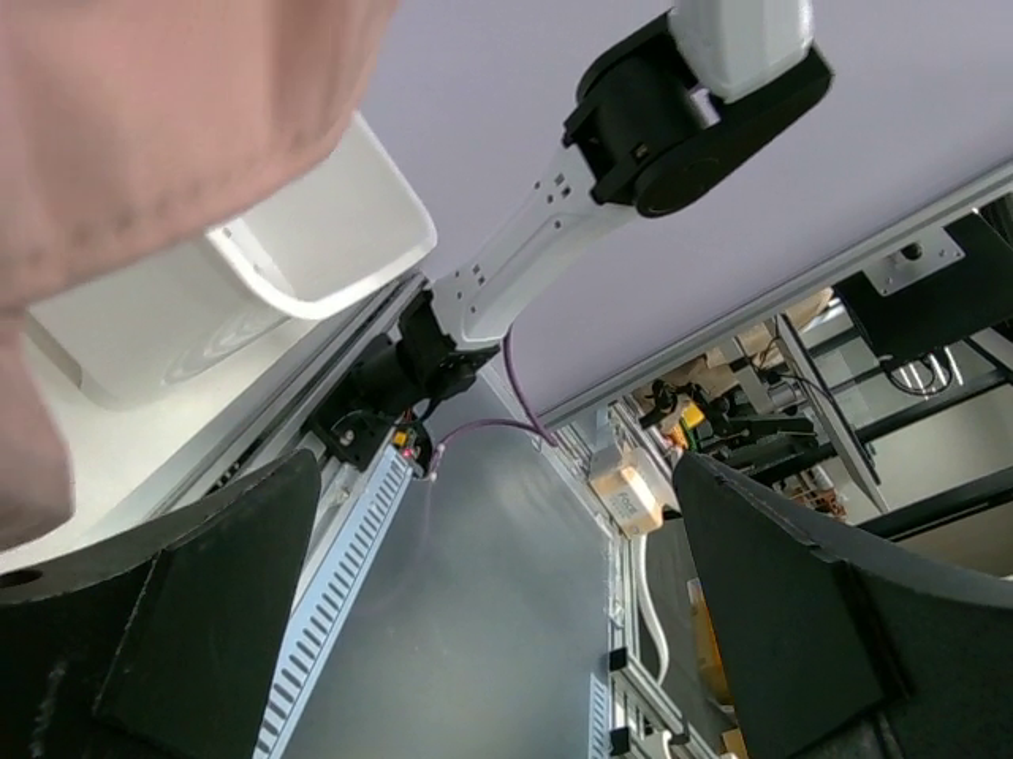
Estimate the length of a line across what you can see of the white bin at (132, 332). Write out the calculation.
Physical size ~ 29.0 cm
Edge pixels: (71, 378), (404, 179)
Apparent size = sqrt((404 - 71)**2 + (378 - 179)**2) = 388 px
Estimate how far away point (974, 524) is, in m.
4.00
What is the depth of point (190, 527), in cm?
9.3
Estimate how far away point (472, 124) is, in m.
0.78
